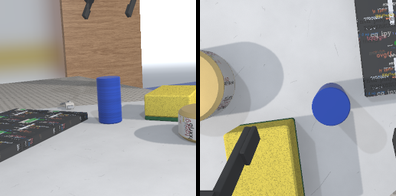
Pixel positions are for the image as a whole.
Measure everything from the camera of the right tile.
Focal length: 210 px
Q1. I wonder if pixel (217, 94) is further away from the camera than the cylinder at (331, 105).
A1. yes

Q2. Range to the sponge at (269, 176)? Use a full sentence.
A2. From the viewpoint of this photo, the sponge at (269, 176) is 25.3 cm away.

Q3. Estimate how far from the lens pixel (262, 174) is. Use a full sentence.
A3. Along the camera's viewing axis, pixel (262, 174) is 25.4 cm out.

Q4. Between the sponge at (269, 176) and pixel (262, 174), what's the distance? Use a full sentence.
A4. The 3D distance between the sponge at (269, 176) and pixel (262, 174) comes to 0.8 cm.

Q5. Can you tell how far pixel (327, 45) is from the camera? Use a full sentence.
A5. Judging by eye, pixel (327, 45) is 26.2 cm from the camera.

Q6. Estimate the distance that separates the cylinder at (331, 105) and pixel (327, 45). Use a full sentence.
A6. The 3D distance between the cylinder at (331, 105) and pixel (327, 45) comes to 9.6 cm.

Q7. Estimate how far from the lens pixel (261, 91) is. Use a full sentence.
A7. The range from the camera to pixel (261, 91) is 28.4 cm.

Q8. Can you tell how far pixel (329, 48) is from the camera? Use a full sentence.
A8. From the viewpoint of this photo, pixel (329, 48) is 26.2 cm away.

